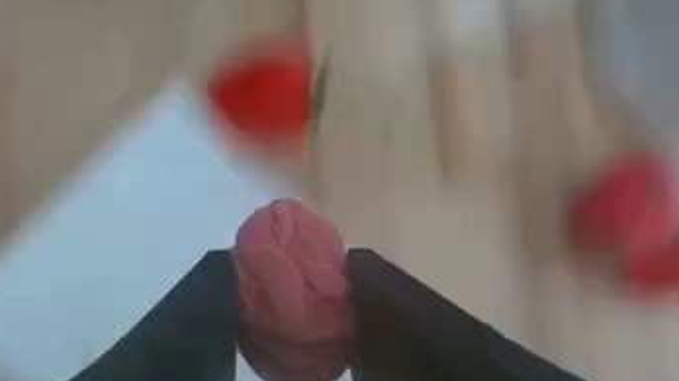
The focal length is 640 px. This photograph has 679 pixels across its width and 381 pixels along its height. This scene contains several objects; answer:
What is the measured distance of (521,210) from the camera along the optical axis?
35.2 cm

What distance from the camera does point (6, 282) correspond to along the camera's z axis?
0.616 ft

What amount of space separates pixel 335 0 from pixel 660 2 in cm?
20.0

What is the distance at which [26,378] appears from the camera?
186mm

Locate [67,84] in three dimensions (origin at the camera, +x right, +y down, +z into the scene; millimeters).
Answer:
(-99, -38, 218)

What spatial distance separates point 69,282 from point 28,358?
0.087ft

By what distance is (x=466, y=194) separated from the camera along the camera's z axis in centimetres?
32.9

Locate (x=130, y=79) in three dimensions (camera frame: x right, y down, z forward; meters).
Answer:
(-0.080, -0.043, 0.234)

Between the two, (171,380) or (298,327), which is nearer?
(171,380)

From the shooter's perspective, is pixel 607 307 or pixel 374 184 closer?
pixel 374 184

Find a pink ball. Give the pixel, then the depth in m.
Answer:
(288, 290), 0.096 m

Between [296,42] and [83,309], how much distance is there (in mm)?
152

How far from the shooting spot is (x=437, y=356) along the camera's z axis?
0.072 meters

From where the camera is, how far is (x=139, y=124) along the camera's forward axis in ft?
0.743

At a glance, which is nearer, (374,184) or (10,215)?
(10,215)

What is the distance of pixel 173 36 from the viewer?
0.249 metres

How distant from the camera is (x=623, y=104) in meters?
0.410

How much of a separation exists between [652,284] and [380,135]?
173 mm
